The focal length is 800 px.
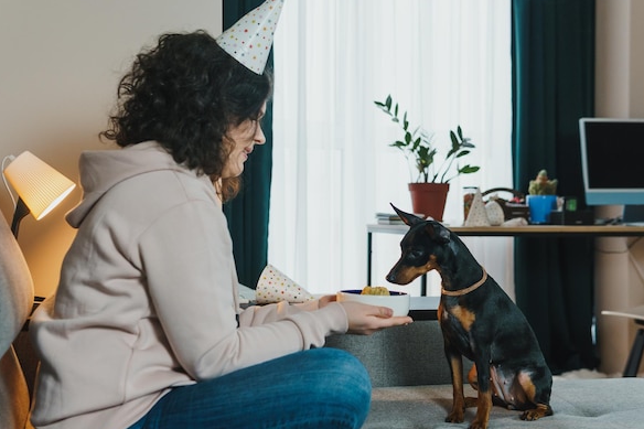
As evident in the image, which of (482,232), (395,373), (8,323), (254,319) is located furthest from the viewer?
(482,232)

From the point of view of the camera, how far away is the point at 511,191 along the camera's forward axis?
378 cm

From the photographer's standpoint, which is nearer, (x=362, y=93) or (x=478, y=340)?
(x=478, y=340)

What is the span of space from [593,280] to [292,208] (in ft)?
5.51

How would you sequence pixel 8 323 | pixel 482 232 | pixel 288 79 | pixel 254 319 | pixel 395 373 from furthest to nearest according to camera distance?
pixel 288 79 > pixel 482 232 > pixel 395 373 > pixel 254 319 > pixel 8 323

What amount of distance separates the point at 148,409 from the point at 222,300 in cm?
20

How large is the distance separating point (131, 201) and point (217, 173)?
17 centimetres

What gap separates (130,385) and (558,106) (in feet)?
11.5

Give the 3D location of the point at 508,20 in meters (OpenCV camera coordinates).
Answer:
(0.97, -1.01, 4.17)

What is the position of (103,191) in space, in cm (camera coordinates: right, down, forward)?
(-33, -4, 122)

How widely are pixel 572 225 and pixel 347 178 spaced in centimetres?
109

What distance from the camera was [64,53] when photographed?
202cm

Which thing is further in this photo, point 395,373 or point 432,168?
point 432,168

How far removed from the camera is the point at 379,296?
1440 mm

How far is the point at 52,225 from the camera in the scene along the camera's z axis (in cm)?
203

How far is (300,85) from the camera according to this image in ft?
12.6

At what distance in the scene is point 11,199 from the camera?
1.99 meters

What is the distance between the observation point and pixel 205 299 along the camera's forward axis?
1145 mm

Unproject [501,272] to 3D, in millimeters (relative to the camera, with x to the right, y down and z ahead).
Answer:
(933, 304, 4173)

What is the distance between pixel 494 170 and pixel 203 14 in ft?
7.89

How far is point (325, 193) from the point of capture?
3906 millimetres

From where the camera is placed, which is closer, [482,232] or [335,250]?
[482,232]

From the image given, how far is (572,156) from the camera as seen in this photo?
4224 mm
